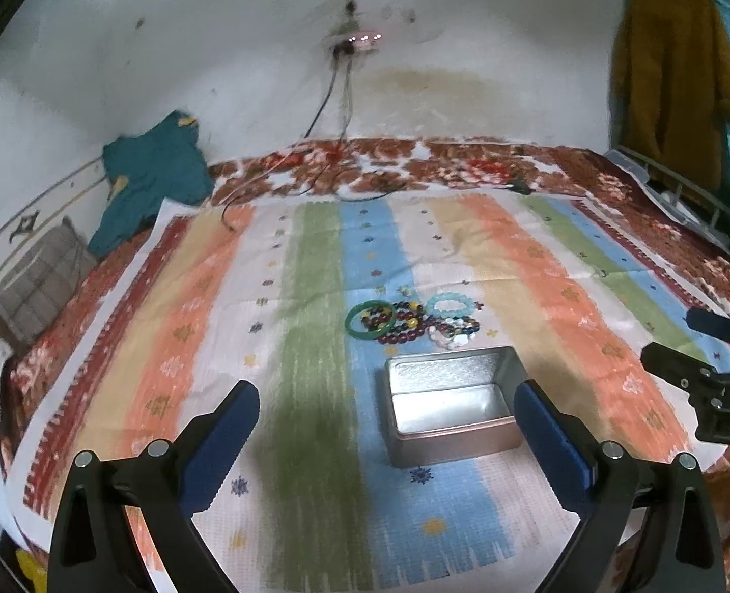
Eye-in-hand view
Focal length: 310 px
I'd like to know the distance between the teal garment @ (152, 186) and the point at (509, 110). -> 126.7 cm
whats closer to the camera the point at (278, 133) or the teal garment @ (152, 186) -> the teal garment @ (152, 186)
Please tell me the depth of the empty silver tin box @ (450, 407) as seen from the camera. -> 32.7 cm
